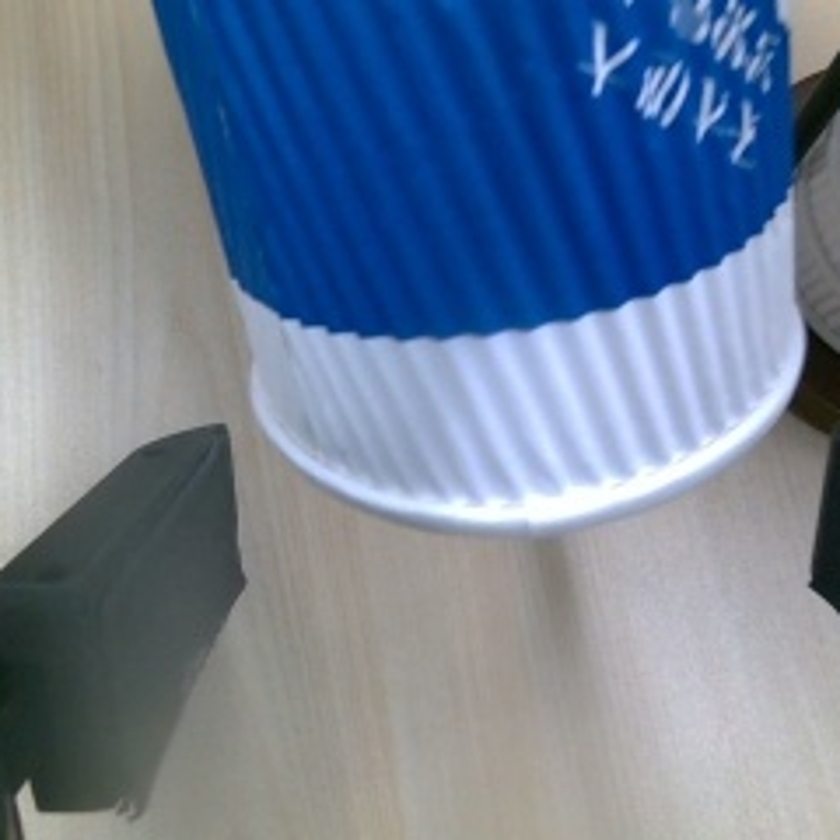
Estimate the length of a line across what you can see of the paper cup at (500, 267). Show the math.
Real span: about 5.9 cm
Opposite edges: (232, 267), (792, 267)
Apparent span = 792 - 232 = 560 px
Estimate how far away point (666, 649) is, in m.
0.172
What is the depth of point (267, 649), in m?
0.172
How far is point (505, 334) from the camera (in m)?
0.069
